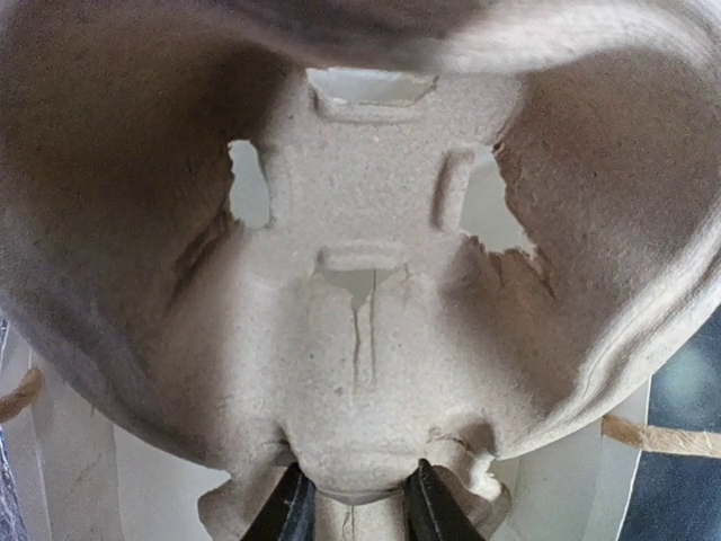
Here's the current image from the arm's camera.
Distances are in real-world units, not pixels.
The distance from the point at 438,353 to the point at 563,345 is 0.031 metres.
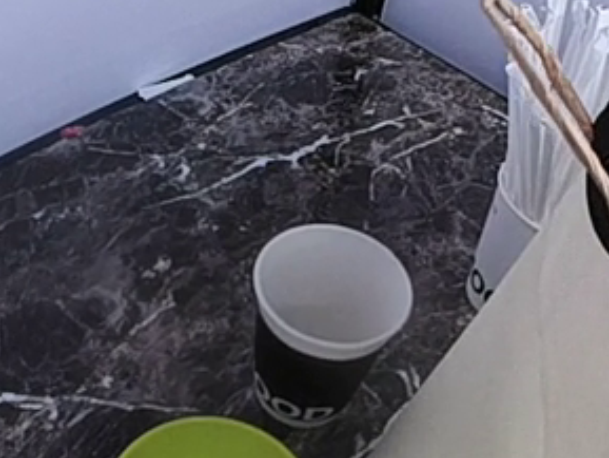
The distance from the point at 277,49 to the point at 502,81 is 0.290 metres.
